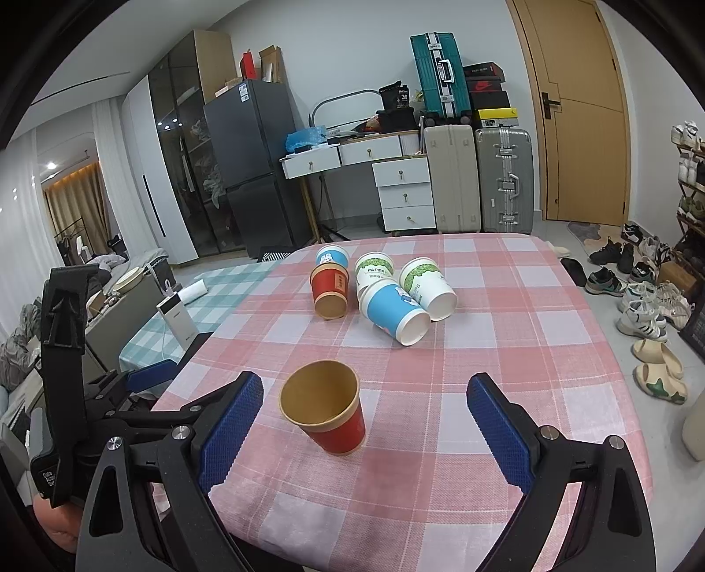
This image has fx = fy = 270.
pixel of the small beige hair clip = small beige hair clip not visible
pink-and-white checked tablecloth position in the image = column 506, row 352
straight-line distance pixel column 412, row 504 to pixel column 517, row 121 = 213 cm
